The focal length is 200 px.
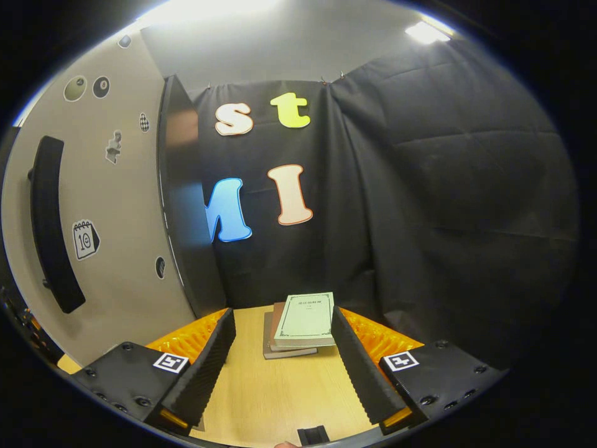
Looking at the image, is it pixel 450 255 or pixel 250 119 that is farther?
pixel 250 119

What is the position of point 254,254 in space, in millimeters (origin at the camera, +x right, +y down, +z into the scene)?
(-188, 151, 830)

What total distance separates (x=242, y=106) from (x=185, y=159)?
0.623 metres

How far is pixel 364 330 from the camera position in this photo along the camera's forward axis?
0.332 feet

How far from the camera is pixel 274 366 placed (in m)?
0.408

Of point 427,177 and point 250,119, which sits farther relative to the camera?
point 250,119

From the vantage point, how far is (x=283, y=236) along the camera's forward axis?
2.812 ft

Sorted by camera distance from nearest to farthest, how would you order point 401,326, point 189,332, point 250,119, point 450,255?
point 189,332 < point 450,255 < point 401,326 < point 250,119

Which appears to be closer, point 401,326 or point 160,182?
point 160,182

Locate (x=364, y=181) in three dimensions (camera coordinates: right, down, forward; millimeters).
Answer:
(276, -199, 774)

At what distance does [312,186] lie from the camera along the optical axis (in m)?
0.877

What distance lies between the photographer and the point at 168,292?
0.285 metres

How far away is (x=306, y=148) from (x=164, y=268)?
0.819 meters

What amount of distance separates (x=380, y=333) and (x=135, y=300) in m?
0.298

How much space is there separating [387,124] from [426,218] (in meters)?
0.425

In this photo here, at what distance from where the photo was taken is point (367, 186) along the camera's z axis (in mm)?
763

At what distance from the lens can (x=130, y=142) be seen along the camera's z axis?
20.6cm

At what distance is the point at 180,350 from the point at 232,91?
3.960ft

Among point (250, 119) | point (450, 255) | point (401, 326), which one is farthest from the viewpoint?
point (250, 119)

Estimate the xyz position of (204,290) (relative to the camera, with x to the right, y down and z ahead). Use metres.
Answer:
(-0.236, 0.194, 0.440)

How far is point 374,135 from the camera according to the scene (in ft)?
2.312

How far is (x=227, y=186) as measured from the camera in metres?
0.799

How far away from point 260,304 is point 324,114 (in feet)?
3.659
